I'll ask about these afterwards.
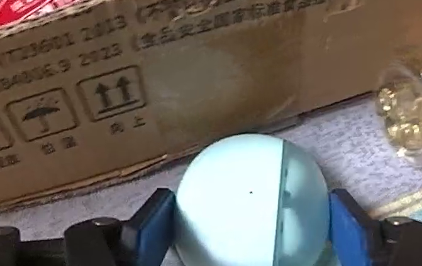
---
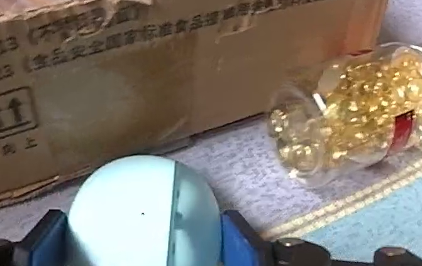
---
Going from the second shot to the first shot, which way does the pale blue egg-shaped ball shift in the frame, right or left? right
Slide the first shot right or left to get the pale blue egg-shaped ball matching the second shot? left
